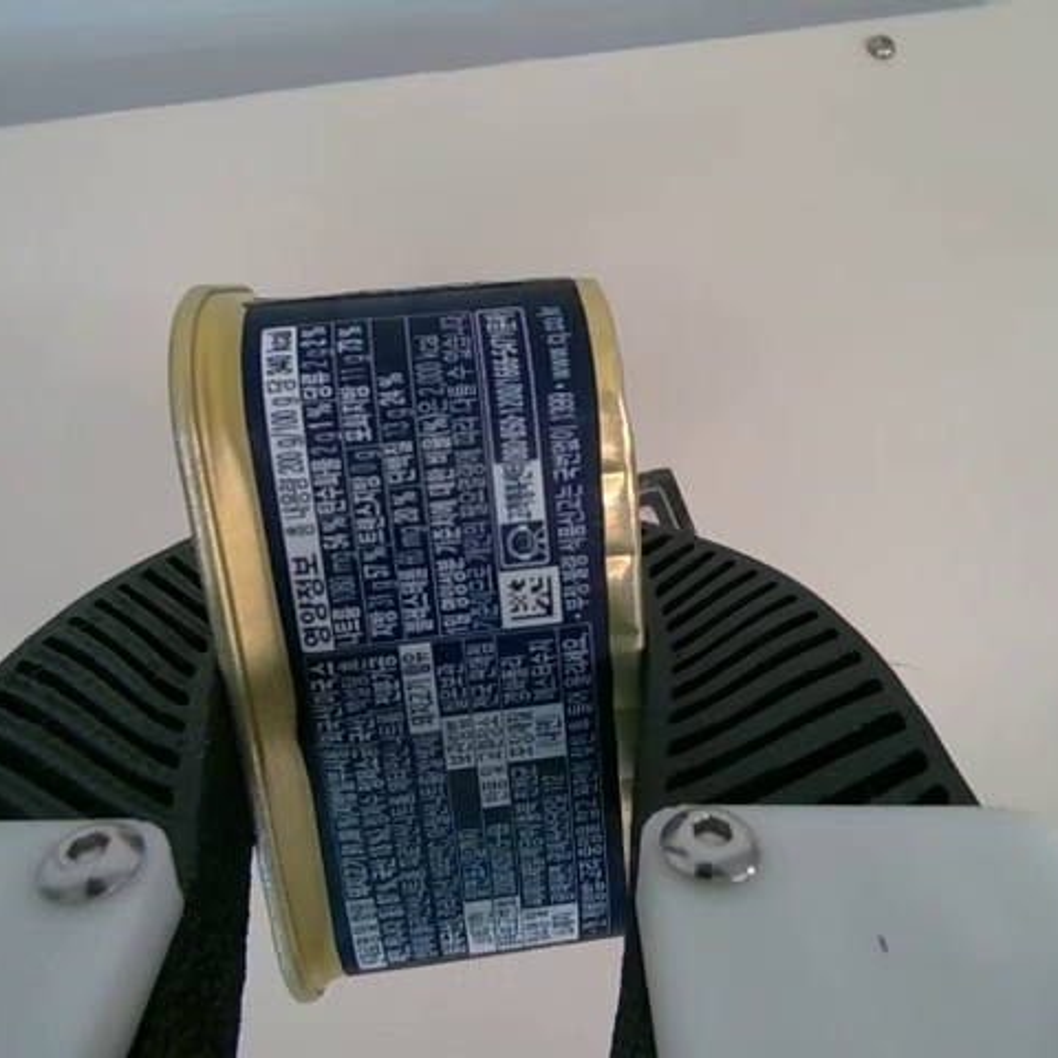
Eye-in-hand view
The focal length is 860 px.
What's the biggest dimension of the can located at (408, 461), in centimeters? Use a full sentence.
At its longest, the can located at (408, 461) measures roughly 8.0 cm.
